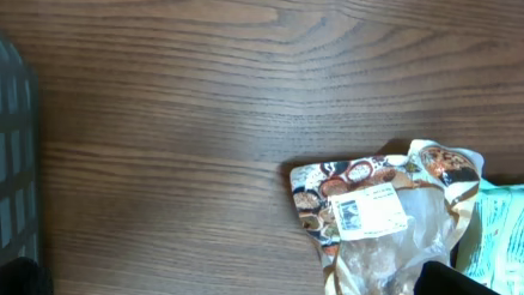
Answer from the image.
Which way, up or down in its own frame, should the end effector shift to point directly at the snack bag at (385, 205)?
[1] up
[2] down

2

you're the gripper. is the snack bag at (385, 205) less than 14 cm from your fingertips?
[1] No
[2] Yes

1

